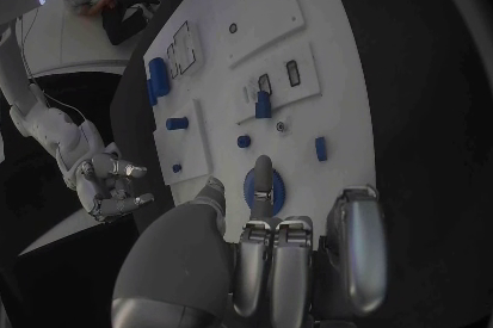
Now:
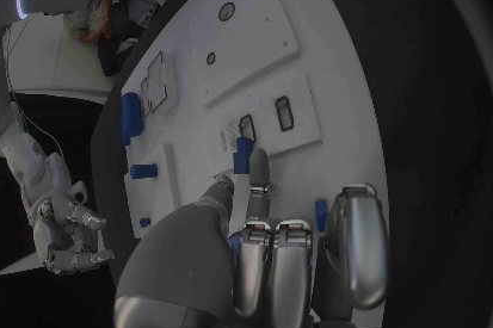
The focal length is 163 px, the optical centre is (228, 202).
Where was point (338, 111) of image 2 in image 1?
[334, 72]
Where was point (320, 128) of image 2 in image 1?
[320, 84]
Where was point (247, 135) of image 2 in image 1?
[265, 89]
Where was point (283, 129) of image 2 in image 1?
[292, 85]
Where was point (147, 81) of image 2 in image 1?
[173, 47]
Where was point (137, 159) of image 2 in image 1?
[168, 115]
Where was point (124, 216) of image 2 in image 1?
[152, 169]
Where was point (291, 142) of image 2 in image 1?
[299, 94]
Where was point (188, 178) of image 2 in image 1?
[215, 126]
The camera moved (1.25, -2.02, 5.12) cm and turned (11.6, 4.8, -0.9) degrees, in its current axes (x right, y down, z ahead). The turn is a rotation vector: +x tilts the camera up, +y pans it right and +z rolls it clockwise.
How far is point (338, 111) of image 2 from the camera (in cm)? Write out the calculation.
In image 1: (334, 72)
Lens distortion: too large to triangulate
Estimated depth ≈ 11.0 cm
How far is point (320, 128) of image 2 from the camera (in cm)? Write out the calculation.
In image 1: (320, 84)
Lens distortion: too large to triangulate
Estimated depth ≈ 12.1 cm
